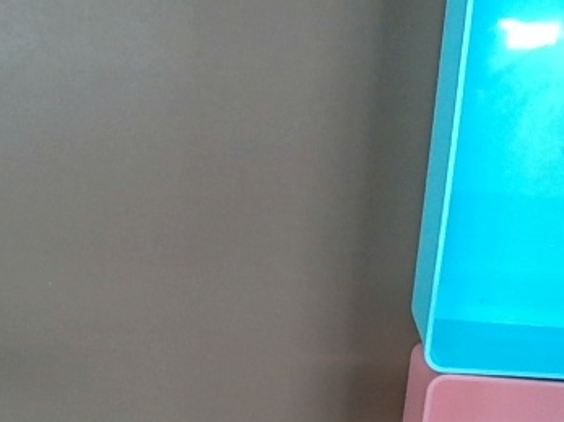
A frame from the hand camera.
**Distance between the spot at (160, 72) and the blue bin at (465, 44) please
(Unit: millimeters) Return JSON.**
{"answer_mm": 237}

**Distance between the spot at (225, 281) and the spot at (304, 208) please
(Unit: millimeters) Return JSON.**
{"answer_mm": 93}

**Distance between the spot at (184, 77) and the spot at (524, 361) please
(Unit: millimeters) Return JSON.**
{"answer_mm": 345}

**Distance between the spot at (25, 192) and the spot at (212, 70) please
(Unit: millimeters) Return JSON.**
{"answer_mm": 189}

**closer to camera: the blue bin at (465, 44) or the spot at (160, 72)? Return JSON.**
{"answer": "blue bin at (465, 44)"}

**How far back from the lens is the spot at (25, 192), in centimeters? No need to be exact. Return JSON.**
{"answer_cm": 53}

